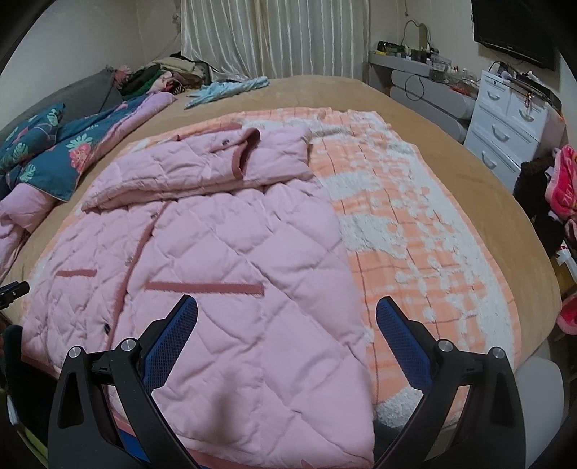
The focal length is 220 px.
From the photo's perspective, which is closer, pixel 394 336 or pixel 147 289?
pixel 394 336

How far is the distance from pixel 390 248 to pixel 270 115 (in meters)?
0.572

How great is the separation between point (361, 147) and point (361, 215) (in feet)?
0.776

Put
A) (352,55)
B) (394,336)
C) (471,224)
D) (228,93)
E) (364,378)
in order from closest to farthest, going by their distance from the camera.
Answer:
(394,336) < (364,378) < (471,224) < (228,93) < (352,55)

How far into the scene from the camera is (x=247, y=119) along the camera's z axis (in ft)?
2.060

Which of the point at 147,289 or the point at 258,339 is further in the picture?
the point at 147,289

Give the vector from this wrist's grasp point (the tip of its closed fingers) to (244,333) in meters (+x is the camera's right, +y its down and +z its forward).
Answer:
(-0.037, 0.044, 0.042)

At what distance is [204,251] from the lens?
0.246 meters

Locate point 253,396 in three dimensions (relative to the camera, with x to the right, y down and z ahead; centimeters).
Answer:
(-2.6, 12.1, 13.6)

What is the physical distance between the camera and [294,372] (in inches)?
5.64

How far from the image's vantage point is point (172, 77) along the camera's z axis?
60.81 inches

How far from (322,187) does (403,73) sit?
2045 mm

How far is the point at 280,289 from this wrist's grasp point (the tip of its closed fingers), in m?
0.072

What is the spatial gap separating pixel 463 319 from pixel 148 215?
476mm

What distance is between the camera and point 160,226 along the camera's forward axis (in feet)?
0.948

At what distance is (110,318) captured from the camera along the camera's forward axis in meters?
0.183

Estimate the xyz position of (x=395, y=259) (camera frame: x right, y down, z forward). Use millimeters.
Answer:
(134, 28, 250)

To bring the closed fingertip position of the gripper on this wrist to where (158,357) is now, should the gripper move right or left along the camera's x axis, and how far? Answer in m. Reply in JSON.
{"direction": "left", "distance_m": 0.049}

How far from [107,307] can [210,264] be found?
148 millimetres

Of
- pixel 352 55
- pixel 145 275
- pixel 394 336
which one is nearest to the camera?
pixel 394 336

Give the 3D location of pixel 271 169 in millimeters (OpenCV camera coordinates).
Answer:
(-24, -105, 334)

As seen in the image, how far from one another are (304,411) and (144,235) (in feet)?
0.976

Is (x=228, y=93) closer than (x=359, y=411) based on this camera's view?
No

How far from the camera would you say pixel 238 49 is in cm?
186.8

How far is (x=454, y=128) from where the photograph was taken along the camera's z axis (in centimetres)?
101.5

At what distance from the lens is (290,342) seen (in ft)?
0.525

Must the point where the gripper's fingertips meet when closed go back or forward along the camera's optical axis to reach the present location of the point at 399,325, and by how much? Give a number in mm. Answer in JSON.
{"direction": "back", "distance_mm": 48}
